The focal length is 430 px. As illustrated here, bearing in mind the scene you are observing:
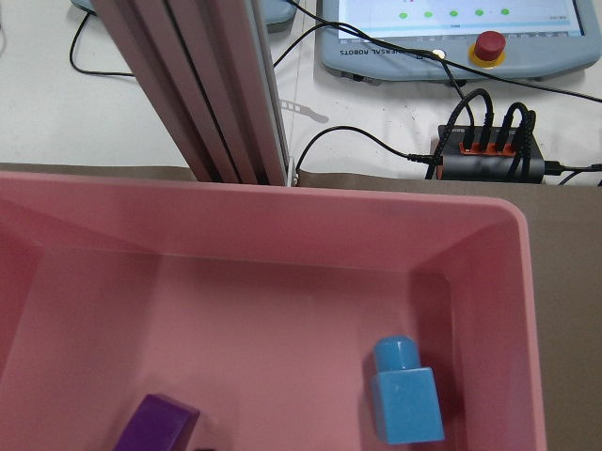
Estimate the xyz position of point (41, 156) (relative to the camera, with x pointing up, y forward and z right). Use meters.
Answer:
(0.078, 0.497, -0.298)

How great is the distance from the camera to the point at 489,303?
23.2cm

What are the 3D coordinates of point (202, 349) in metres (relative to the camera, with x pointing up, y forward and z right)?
(-0.084, 0.293, -0.067)

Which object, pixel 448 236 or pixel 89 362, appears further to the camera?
pixel 89 362

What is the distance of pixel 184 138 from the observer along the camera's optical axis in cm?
25.4

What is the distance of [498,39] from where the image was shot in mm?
444

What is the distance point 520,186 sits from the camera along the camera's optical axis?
0.323m

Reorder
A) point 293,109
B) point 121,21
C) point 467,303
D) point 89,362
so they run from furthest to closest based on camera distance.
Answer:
point 293,109
point 89,362
point 467,303
point 121,21

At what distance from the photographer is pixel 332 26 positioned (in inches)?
19.61

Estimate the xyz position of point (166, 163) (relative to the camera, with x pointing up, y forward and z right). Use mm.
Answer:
(68, 482, -150)

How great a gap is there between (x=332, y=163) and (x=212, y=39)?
0.291 meters

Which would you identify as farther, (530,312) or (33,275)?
(33,275)

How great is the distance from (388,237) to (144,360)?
0.598 ft

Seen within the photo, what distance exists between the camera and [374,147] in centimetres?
46.9

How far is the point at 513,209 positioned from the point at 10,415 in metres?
0.332

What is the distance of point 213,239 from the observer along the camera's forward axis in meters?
0.288

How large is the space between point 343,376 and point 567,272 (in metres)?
0.169

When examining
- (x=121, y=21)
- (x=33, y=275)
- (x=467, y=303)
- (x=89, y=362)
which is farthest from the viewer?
(x=33, y=275)

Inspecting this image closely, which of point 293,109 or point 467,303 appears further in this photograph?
point 293,109

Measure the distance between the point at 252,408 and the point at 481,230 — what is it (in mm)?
177

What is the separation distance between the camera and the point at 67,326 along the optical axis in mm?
306

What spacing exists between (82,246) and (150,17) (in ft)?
0.691

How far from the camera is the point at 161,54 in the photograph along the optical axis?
7.60 inches
